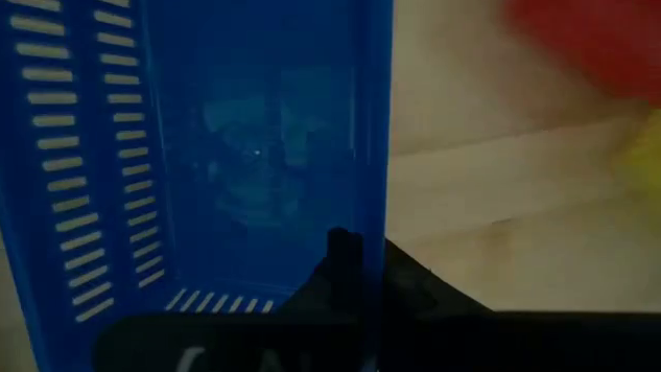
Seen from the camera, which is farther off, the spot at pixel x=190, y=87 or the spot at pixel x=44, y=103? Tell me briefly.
Probably the spot at pixel x=190, y=87.
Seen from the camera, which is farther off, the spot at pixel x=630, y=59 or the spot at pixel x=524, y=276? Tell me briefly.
Probably the spot at pixel x=524, y=276.
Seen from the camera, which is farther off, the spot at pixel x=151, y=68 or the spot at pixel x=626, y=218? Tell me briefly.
Probably the spot at pixel x=626, y=218.
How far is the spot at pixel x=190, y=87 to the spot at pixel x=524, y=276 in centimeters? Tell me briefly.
Approximately 21.5 cm.
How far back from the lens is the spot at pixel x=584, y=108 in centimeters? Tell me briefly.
The depth is 18.4 cm.
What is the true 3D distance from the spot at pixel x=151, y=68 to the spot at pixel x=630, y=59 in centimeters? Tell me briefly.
Looks like 23.6 cm.
